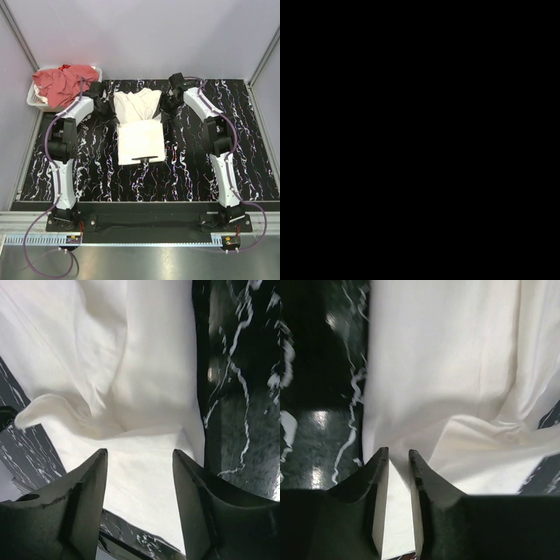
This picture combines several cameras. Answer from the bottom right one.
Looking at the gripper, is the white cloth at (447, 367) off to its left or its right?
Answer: right
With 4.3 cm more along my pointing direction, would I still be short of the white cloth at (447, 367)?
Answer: yes
